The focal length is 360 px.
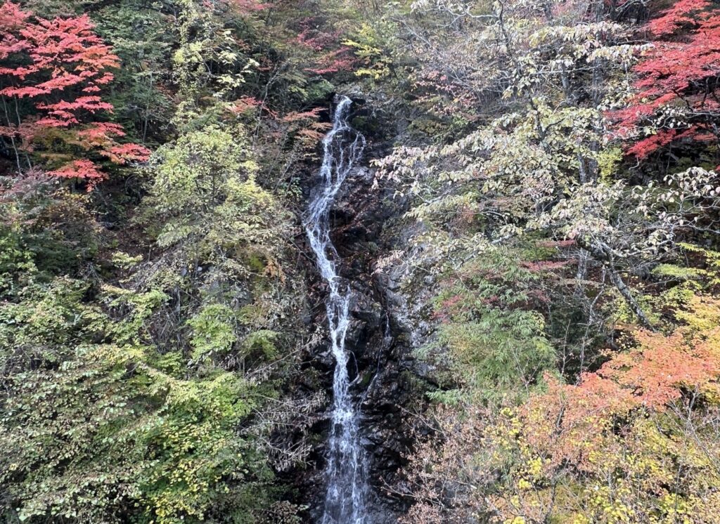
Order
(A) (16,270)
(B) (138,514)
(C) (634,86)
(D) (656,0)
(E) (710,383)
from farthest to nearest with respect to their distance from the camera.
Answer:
(D) (656,0), (C) (634,86), (A) (16,270), (B) (138,514), (E) (710,383)

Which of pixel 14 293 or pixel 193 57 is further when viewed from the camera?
pixel 193 57

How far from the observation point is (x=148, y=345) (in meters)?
7.52

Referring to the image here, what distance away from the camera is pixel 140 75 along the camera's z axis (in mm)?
11164

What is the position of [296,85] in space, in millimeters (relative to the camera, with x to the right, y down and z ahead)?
(-2840, -7893, 16094)

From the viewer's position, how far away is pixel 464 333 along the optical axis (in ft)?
26.1

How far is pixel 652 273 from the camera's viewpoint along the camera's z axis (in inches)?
332

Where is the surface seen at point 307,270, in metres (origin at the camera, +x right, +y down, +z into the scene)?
(-1.88, 0.31, 12.92)

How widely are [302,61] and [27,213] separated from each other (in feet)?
39.9

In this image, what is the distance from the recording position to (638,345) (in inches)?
272

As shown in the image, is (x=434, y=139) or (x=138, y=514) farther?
(x=434, y=139)

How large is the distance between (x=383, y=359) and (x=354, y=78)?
1557 cm

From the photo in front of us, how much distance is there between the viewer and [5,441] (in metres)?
5.18

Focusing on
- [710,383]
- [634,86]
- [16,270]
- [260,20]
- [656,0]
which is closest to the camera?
[710,383]

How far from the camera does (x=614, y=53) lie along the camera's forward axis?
5660mm

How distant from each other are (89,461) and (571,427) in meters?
7.51

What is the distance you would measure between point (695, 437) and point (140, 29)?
1683cm

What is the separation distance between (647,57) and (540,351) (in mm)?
7987

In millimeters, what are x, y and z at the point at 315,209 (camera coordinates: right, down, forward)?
(-1848, -2168, 14922)

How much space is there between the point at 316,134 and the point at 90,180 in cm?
768

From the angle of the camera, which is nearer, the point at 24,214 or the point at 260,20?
the point at 24,214

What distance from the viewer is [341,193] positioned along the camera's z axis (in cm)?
1545

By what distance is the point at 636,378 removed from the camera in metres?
5.62
